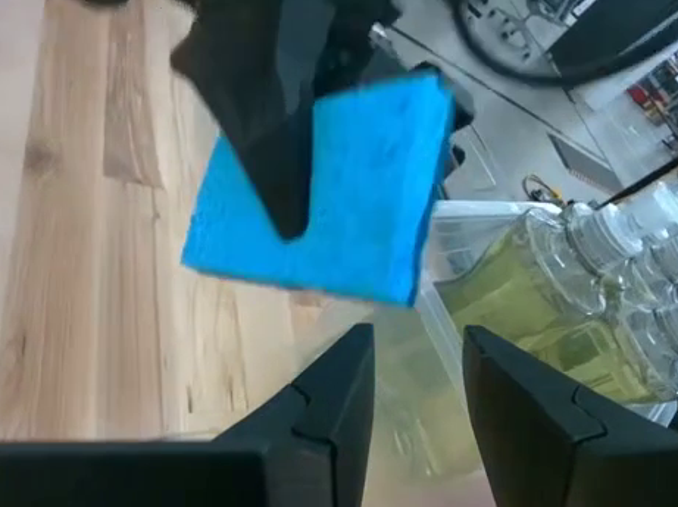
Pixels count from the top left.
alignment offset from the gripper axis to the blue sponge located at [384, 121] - left: 1 cm / up: 4 cm
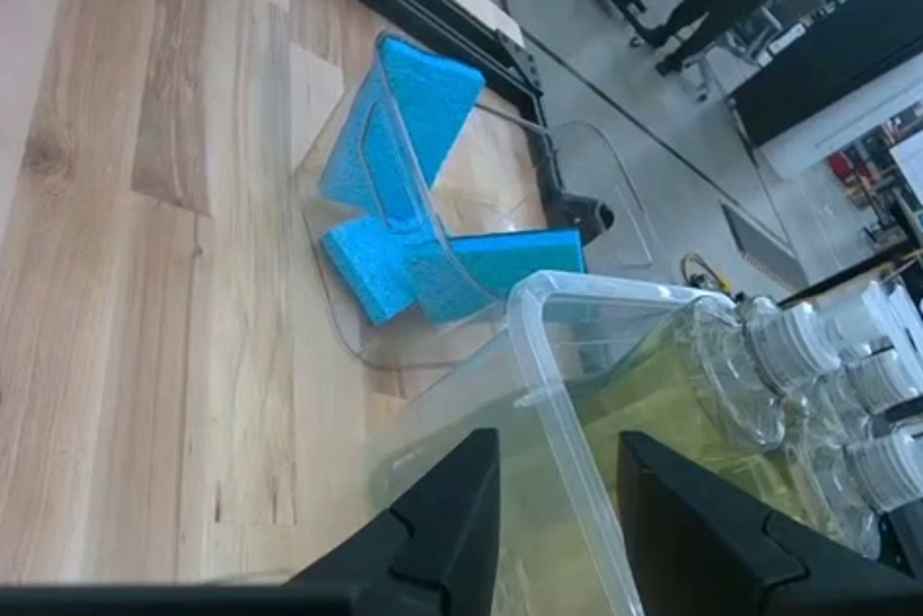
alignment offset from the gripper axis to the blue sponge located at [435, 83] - left: 5 cm / up: 7 cm
